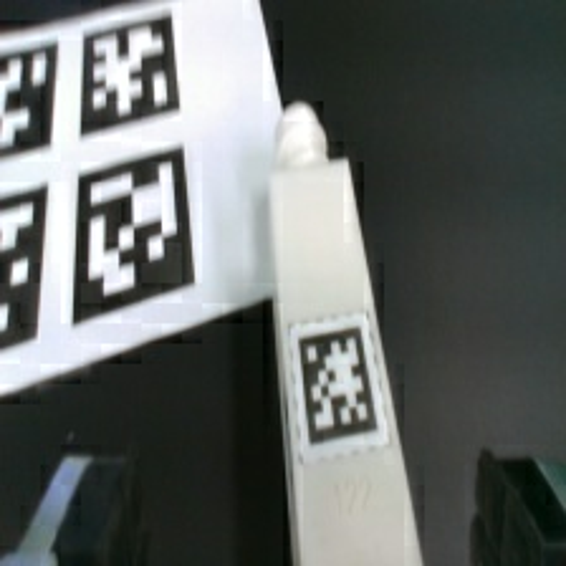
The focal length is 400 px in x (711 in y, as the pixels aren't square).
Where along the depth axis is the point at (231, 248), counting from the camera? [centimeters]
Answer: 17.4 centimeters
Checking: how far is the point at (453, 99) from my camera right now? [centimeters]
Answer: 21.1 centimeters
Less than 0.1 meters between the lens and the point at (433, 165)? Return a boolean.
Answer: false
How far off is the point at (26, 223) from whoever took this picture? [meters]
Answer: 0.177 meters
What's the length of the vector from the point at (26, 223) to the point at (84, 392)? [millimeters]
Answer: 62 millimeters
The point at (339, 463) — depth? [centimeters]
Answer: 11.0 centimeters
